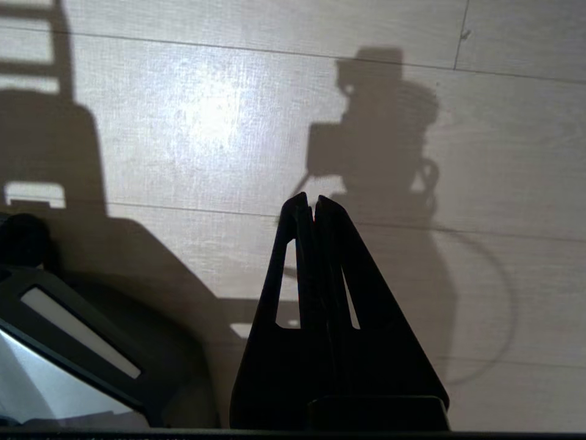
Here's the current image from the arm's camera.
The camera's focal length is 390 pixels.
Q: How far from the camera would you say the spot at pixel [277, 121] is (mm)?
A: approximately 485 mm
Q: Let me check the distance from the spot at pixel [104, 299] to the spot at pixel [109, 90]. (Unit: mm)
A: approximately 266 mm
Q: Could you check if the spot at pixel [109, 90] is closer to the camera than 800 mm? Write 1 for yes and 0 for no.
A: 1
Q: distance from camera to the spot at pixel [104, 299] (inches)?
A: approximately 20.2 in
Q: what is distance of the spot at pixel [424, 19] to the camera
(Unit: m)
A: approximately 0.455 m
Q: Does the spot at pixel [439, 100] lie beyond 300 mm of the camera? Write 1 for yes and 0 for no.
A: 1
